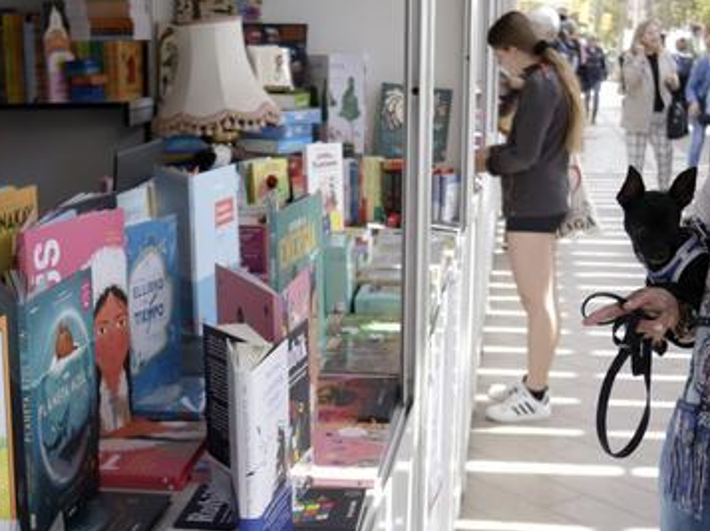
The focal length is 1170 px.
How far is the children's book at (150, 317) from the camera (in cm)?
198.9
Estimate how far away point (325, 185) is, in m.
2.93
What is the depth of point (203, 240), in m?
2.16
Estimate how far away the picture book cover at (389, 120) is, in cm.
385.2
